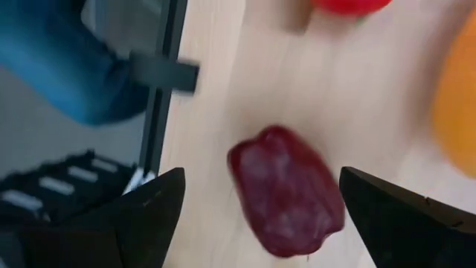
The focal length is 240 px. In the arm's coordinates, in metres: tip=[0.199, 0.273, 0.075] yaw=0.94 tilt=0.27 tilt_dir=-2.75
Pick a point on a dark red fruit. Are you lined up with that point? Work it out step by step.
Dark red fruit: at (286, 189)
Spot straight below the gripper: (271, 151)
Error right in the image: about 0.011 m
Error up in the image: about -0.022 m
Image right, in the arm's axes = (cos(yaw), sin(yaw)) = (cos(0.94), sin(0.94)) = (0.590, 0.808)
Image up, in the arm's axes = (-sin(yaw), cos(yaw)) = (-0.808, 0.590)
Move = error right * image right + error up * image up = 0.011 * (0.590, 0.808) + (-0.022) * (-0.808, 0.590) = (0.024, -0.004) m
New position = tip + move = (0.199, 0.273) + (0.024, -0.004) = (0.223, 0.269) m
Distance to move = sqrt(0.024^2 + (-0.004)^2) = 0.024 m
Lined up (within 0.02 m)? 0.024 >= 0.02, so no
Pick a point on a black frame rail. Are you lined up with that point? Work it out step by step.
Black frame rail: at (161, 112)
Spot straight below the gripper: (271, 151)
Error right in the image: about -0.096 m
Error up in the image: about 0.016 m
Image right, in the arm's axes = (cos(yaw), sin(yaw)) = (cos(0.94), sin(0.94)) = (0.590, 0.808)
Image up, in the arm's axes = (-sin(yaw), cos(yaw)) = (-0.808, 0.590)
Move = error right * image right + error up * image up = -0.096 * (0.590, 0.808) + 0.016 * (-0.808, 0.590) = (-0.070, -0.068) m
New position = tip + move = (0.199, 0.273) + (-0.070, -0.068) = (0.129, 0.205) m
Distance to move = sqrt((-0.070)^2 + (-0.068)^2) = 0.098 m
Lined up (within 0.02 m)? 0.098 >= 0.02, so no
